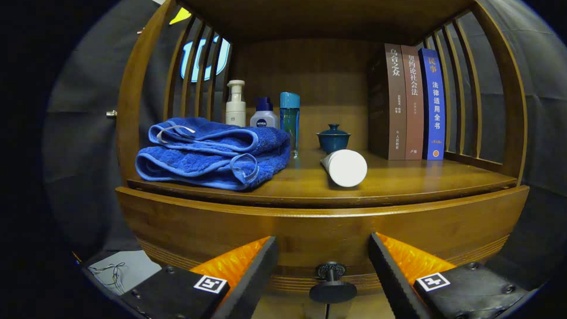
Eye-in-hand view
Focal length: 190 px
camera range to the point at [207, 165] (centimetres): 18.0
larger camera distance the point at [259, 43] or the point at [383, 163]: point at [259, 43]
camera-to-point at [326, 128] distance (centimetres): 48.1
